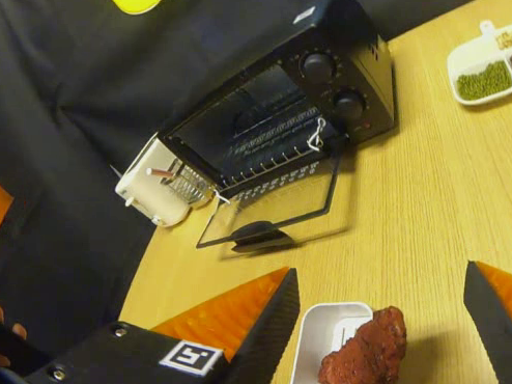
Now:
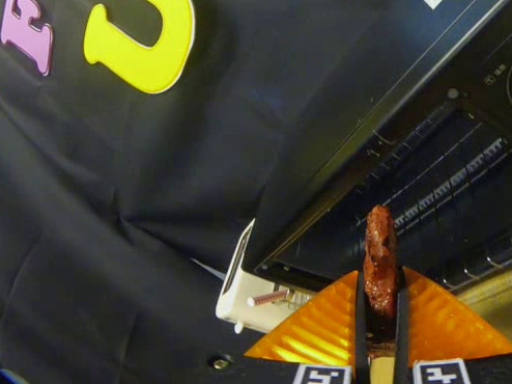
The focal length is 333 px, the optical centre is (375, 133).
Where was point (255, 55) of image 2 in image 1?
[211, 9]
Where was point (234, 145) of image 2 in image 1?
[170, 69]
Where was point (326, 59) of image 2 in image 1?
[257, 26]
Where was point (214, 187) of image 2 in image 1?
[142, 97]
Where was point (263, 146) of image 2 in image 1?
[190, 75]
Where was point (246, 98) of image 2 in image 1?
[192, 36]
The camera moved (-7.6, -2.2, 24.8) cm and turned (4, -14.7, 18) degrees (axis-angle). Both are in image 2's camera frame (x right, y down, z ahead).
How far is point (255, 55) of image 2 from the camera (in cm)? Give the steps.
Same point in image 1: (211, 9)
Lens distortion: too large to triangulate
Depth by eye ~ 58.8 cm
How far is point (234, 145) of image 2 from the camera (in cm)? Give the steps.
Same point in image 1: (170, 69)
Lens distortion: too large to triangulate
Depth by eye ~ 70.5 cm
